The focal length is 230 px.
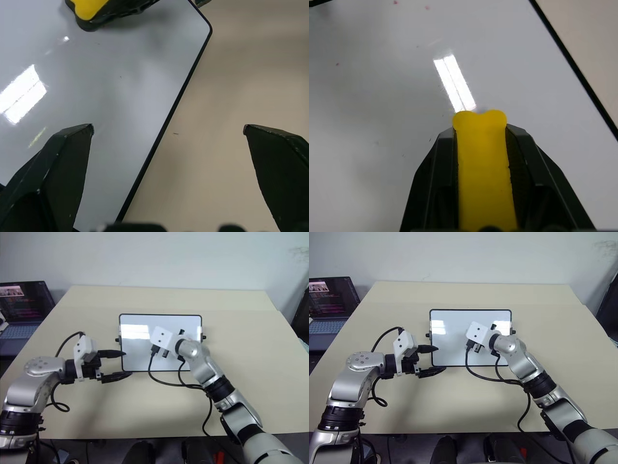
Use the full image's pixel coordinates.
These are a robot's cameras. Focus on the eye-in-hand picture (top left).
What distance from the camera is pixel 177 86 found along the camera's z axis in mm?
227

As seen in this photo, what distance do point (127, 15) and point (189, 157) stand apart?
12.4 centimetres

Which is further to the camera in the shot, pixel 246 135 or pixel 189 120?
pixel 189 120

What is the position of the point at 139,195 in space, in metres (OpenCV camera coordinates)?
(-0.012, 0.059, 0.172)

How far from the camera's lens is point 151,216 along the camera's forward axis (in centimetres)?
16.8

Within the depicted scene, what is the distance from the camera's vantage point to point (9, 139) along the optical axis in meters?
0.133

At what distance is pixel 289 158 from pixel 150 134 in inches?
5.02

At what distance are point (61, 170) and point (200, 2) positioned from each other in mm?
144

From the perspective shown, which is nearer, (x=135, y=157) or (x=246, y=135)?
(x=246, y=135)

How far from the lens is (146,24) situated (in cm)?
22.3

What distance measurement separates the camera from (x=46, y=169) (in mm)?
63

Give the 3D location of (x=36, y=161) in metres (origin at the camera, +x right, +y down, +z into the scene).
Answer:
(-0.034, 0.013, 0.066)

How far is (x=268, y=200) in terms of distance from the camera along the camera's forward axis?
8.6cm

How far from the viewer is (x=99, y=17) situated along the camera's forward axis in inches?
6.64

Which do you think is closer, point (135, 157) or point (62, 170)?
point (62, 170)

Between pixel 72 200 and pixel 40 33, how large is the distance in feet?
0.433

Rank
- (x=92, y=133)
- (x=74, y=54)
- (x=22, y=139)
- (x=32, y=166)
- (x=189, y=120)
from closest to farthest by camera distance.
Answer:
1. (x=32, y=166)
2. (x=92, y=133)
3. (x=22, y=139)
4. (x=74, y=54)
5. (x=189, y=120)

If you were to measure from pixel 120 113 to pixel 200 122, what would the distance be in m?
0.077

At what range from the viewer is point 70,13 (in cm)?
18.0

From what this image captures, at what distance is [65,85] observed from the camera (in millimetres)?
161

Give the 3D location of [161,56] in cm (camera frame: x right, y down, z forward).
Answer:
(0.7, -5.7, 22.4)

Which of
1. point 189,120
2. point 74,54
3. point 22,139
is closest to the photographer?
point 22,139
